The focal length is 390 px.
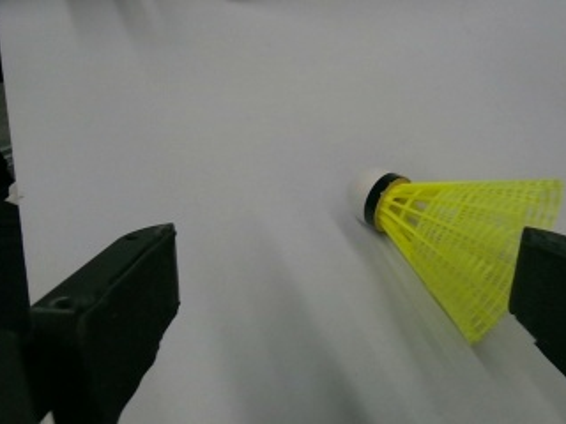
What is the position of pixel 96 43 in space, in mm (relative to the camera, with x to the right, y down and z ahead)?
(-135, -123, 286)

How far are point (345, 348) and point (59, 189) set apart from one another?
17.1cm

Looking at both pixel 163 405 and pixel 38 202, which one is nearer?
pixel 163 405

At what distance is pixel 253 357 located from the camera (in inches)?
6.05

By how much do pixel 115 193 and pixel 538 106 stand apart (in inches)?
9.48

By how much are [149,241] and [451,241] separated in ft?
0.32

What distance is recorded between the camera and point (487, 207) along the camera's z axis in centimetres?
12.4

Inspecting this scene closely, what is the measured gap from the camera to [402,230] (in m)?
0.15

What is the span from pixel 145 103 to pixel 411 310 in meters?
0.20

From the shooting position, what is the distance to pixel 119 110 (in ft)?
0.80

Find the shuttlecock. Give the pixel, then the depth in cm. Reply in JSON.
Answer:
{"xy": [451, 239], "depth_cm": 12.8}

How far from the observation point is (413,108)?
0.22 m

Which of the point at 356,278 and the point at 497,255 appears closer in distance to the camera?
the point at 497,255

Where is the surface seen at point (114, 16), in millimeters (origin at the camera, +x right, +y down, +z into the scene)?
(-130, -151, 303)

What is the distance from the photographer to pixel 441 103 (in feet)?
0.72

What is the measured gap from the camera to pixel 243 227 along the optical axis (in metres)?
0.19

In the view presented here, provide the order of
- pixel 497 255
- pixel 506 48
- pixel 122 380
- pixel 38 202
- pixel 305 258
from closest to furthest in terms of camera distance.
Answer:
pixel 122 380, pixel 497 255, pixel 305 258, pixel 38 202, pixel 506 48

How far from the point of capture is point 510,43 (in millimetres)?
247
